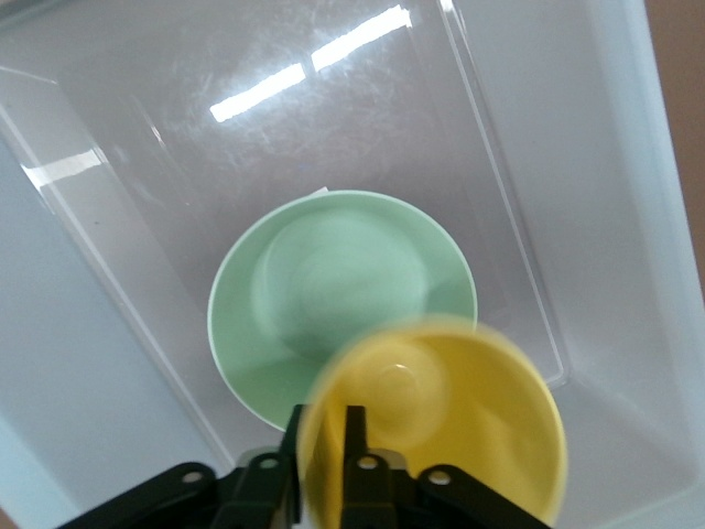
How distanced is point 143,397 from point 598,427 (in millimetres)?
247

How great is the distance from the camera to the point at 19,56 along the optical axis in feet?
0.623

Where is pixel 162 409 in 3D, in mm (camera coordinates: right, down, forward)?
(-105, 76, 229)

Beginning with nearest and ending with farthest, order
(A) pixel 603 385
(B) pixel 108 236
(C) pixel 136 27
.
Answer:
(C) pixel 136 27 → (B) pixel 108 236 → (A) pixel 603 385

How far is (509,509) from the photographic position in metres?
0.097

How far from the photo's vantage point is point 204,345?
0.234 metres

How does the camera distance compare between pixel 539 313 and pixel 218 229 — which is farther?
pixel 539 313

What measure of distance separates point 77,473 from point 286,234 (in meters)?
0.150

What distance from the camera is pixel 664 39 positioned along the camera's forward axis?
0.219m

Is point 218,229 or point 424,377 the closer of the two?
point 424,377

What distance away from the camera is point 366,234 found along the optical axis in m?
0.227

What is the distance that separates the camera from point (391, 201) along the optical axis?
214 mm

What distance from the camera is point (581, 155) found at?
0.229 metres

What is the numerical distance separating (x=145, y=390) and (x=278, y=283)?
0.294 feet

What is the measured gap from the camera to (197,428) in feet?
0.804

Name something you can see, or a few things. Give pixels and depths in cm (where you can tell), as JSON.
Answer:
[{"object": "clear bin", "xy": [87, 386]}, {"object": "bowl", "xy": [331, 287], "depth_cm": 23.3}, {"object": "cup", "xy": [452, 431], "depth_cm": 18.7}]

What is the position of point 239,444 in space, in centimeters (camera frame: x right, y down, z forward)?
(-7.0, 10.5, 25.4)

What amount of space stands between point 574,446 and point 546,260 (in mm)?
103
